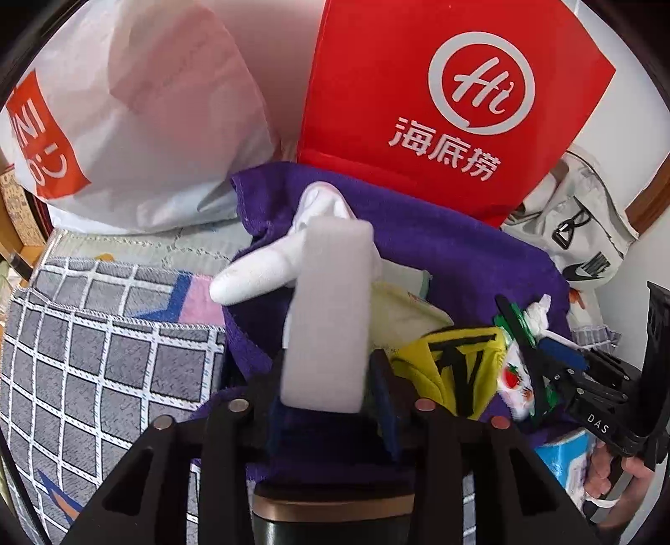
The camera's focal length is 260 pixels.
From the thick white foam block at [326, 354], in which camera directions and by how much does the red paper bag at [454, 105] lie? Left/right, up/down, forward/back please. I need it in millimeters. 88mm to the right / 153mm up / 36mm forward
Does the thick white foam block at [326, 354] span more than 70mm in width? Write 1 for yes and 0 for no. 0
